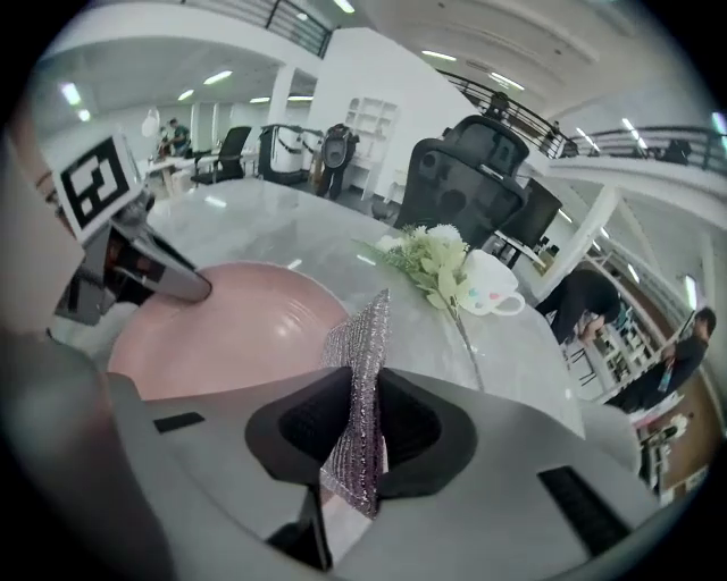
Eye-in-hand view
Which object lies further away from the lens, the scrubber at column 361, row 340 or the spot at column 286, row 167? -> The spot at column 286, row 167
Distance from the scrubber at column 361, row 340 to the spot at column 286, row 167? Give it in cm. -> 359.6 cm
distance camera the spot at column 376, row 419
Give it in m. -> 0.087 m
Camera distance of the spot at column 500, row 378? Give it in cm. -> 19.5 cm
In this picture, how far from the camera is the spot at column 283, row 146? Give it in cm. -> 236.9 cm
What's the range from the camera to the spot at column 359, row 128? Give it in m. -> 2.549 m
